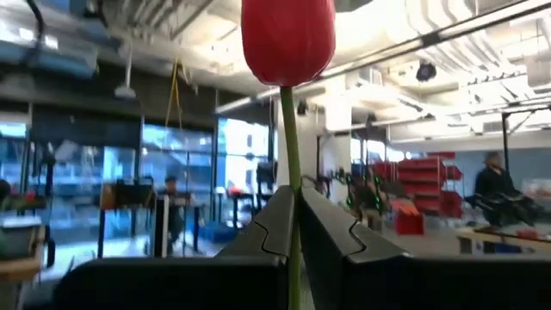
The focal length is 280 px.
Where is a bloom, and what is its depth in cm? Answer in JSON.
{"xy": [288, 39], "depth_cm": 9.2}
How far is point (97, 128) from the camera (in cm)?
419.5
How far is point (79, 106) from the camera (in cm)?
404.8
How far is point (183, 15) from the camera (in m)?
3.03
